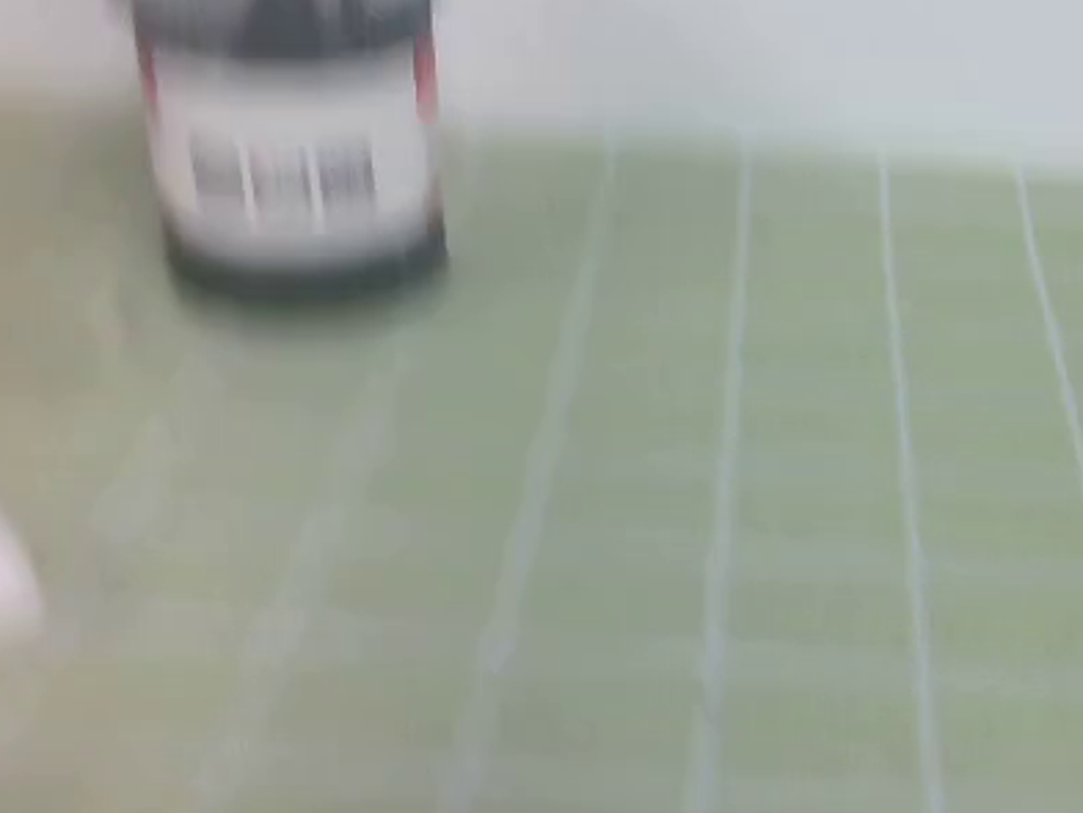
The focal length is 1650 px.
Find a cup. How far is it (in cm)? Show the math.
Position in the image: (287, 89)
Edge pixels: (142, 72), (433, 9)
Size in pixels = √((433 - 142)² + (72 - 9)²) = 298 px
Actual size ≈ 8.0 cm
Distance = focal length · actual size / size in pixels = 1650 · 8.0 / 298 = 44.3 cm
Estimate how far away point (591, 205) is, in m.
0.51
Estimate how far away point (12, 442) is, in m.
0.39
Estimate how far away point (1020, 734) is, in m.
0.34
